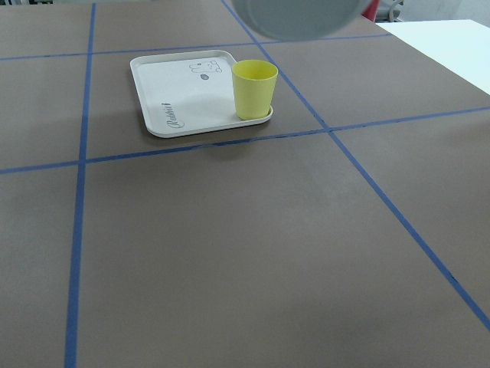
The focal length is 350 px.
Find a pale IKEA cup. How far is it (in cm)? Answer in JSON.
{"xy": [247, 87], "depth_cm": 57.1}
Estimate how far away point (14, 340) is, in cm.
32.3
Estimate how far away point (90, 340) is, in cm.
32.6
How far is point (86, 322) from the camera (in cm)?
33.9
